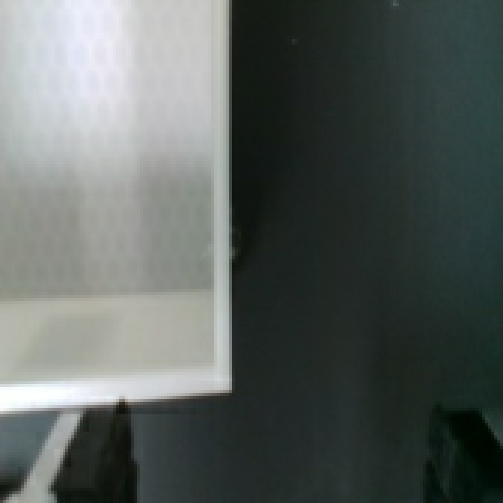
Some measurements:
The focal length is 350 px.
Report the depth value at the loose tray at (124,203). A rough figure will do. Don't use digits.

fourteen centimetres

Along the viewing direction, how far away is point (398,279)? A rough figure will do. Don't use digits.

fifteen centimetres

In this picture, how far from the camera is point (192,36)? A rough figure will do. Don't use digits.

thirteen centimetres

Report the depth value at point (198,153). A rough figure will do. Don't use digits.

fourteen centimetres

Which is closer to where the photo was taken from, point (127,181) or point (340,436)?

point (127,181)

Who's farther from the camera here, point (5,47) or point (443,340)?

point (443,340)

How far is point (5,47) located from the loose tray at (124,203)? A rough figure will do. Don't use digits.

five centimetres

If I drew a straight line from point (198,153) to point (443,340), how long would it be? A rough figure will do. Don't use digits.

twelve centimetres

